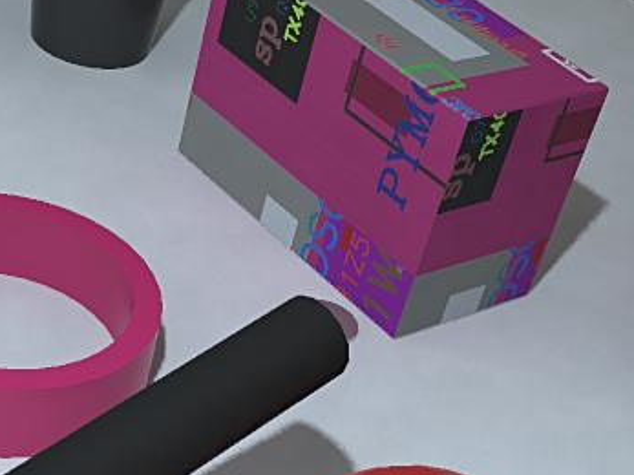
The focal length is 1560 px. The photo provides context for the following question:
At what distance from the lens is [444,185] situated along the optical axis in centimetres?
46.7

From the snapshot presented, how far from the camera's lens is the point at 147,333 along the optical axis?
429 millimetres

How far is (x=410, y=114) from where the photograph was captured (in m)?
0.47

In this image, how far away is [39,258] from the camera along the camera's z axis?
0.47 meters

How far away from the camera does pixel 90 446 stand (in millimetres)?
327
